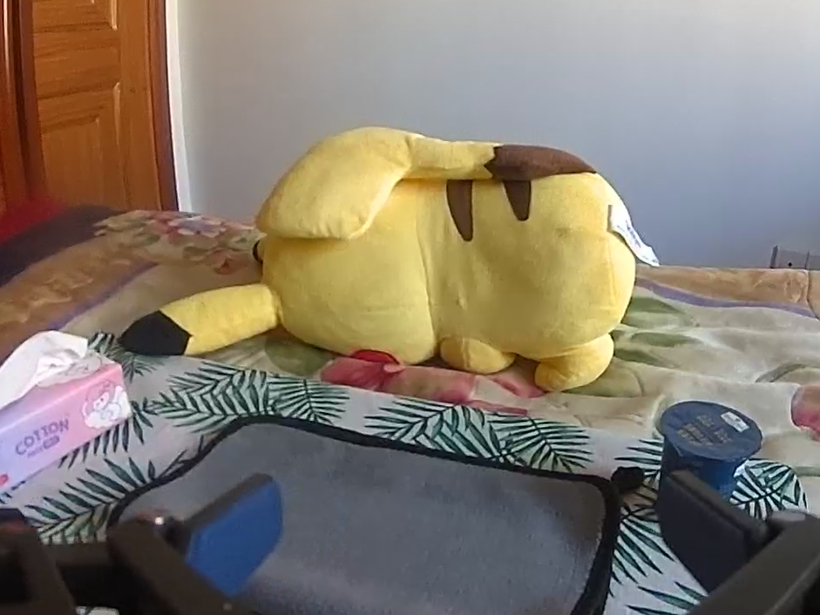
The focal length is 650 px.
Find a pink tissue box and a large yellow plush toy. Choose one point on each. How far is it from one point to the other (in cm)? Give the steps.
Pink tissue box: pixel (51, 421), depth ~ 40.6 cm
Large yellow plush toy: pixel (410, 247), depth ~ 60.2 cm
Difference across the image ~ 29.4 cm
Depth difference = 60.2 - 40.6 = 19.6 cm
Total distance = sqrt(difference across the image**2 + depth difference**2) = sqrt(29.4**2 + 19.6**2) = 35.3 cm
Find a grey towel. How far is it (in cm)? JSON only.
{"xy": [410, 555], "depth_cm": 35.4}
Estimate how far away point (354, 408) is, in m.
0.518
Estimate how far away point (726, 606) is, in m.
0.067
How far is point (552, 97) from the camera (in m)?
1.476
